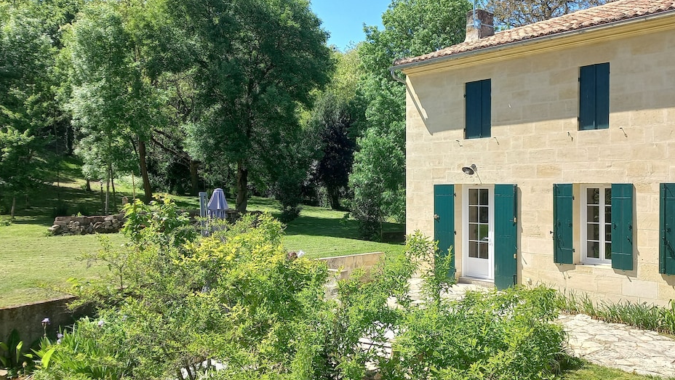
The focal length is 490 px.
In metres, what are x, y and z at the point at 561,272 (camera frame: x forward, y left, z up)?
(9.69, -4.57, -1.69)

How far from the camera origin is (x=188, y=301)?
4084 millimetres

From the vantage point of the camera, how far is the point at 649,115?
859 centimetres

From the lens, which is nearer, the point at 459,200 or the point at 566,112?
the point at 566,112

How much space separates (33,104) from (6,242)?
380 inches

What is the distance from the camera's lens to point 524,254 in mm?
10295

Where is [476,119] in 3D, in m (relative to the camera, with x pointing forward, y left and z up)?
(11.27, -3.26, 1.65)

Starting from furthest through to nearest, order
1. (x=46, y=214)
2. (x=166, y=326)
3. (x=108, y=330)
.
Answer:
(x=46, y=214) → (x=108, y=330) → (x=166, y=326)

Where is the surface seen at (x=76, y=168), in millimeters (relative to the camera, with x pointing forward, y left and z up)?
(32169, 16766, 1391)

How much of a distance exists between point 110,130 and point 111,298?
774 inches

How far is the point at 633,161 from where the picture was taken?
8.76m

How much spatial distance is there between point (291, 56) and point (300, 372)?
74.9ft

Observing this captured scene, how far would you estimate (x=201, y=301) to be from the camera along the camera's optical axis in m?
3.90

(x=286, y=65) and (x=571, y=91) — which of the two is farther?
(x=286, y=65)

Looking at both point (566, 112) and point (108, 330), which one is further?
point (566, 112)

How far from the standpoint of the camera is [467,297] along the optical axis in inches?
139

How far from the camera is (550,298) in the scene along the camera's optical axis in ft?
10.9

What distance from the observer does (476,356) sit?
109 inches

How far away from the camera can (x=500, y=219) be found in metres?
10.7

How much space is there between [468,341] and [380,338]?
0.62 m

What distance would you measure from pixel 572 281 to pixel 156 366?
839 cm

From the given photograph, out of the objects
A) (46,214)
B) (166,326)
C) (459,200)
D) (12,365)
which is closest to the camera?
(166,326)

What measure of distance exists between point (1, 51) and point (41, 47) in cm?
194
